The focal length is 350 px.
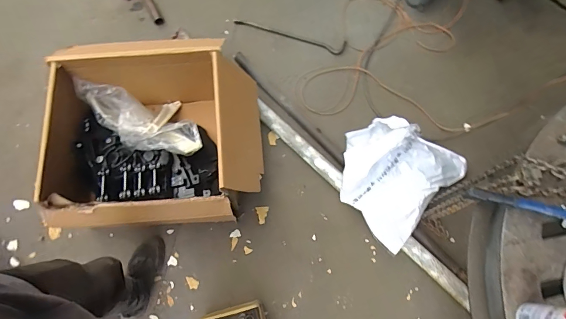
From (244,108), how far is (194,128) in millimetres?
195

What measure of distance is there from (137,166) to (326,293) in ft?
2.498

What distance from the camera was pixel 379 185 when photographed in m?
1.204

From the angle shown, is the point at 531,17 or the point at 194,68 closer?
the point at 194,68

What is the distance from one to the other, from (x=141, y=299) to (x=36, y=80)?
98.3 cm

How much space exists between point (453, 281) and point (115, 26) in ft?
5.411

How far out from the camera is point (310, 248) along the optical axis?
4.122 feet

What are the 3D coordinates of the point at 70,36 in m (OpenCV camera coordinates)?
(-0.887, -0.515, 1.475)

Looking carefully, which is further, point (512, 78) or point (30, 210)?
point (512, 78)

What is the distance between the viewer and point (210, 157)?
3.963 ft

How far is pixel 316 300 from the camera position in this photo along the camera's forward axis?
1214 millimetres

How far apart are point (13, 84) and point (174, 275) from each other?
41.12 inches

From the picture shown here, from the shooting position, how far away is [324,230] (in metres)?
1.271

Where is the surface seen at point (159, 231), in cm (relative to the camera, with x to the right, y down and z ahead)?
(-44.2, 25.9, 126.7)

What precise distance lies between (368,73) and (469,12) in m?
0.554

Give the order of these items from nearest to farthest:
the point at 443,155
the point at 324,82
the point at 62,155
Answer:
the point at 62,155
the point at 443,155
the point at 324,82

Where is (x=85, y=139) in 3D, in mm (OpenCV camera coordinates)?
(-674, -69, 1208)

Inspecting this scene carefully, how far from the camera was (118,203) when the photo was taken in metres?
1.023

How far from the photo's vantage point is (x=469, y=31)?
4.981ft

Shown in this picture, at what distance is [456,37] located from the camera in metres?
1.541

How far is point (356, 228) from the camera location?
1270 millimetres

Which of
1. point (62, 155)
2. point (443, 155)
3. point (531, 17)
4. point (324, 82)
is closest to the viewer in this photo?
point (62, 155)

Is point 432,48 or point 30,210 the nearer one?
point 30,210
